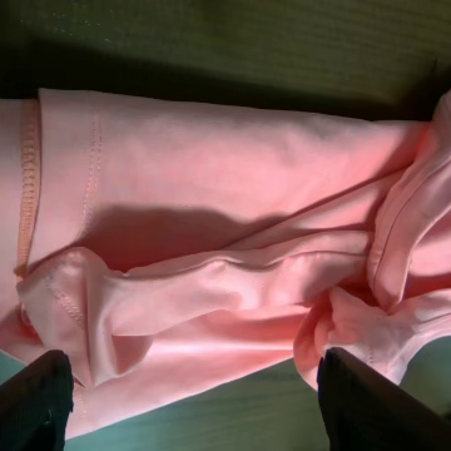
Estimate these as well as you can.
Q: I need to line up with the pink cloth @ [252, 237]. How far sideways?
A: Right by 2.6 centimetres.
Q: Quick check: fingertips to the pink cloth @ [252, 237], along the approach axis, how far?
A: Around 9.2 centimetres.
